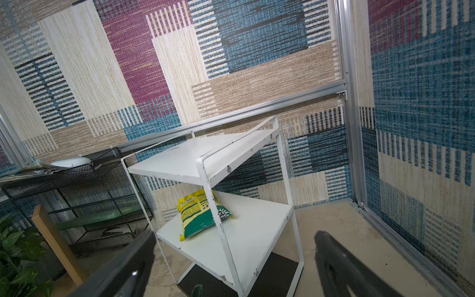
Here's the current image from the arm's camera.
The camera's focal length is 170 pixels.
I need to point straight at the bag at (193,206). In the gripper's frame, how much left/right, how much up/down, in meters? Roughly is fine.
Left by 0.11 m, down by 0.24 m.
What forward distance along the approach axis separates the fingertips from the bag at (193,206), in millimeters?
Roughly 268 mm.
